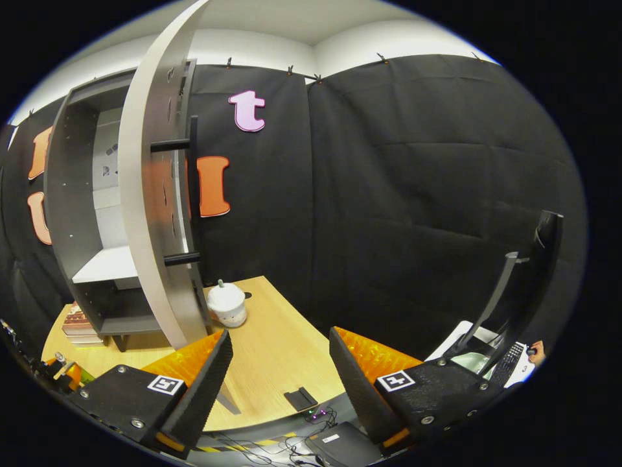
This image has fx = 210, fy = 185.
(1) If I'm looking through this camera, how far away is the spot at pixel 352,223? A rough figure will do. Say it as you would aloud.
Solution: one hundred nine centimetres
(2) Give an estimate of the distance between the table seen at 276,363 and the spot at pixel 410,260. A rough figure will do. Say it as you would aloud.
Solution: seventy centimetres
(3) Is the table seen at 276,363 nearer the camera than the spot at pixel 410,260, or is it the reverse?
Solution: the table seen at 276,363
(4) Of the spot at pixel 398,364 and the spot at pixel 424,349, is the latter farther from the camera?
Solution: yes
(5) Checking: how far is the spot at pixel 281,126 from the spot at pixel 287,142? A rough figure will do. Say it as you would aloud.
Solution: twelve centimetres
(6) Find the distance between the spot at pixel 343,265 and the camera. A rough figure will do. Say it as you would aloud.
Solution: one hundred sixteen centimetres
